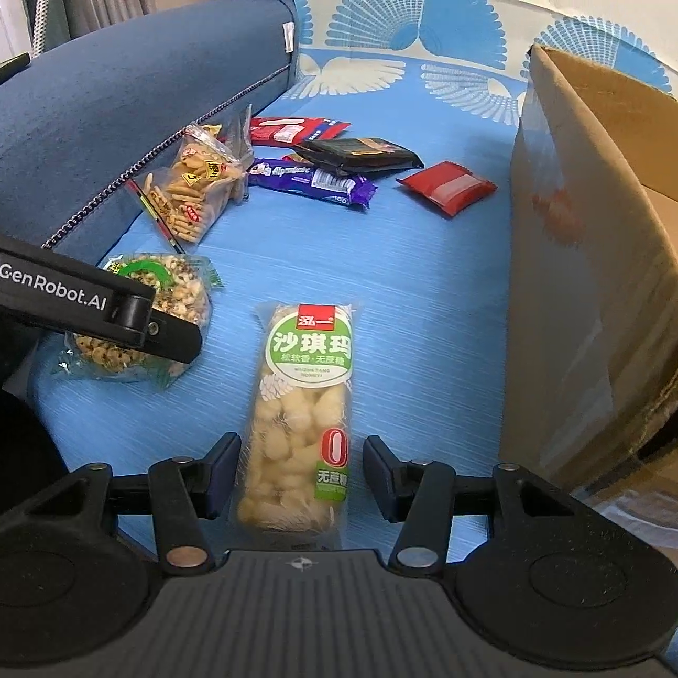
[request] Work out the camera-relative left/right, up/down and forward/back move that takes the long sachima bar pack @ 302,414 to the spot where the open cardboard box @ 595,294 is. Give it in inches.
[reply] right by 3.2 in, up by 1.5 in, back by 2.0 in
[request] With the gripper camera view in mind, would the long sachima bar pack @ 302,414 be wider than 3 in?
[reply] no
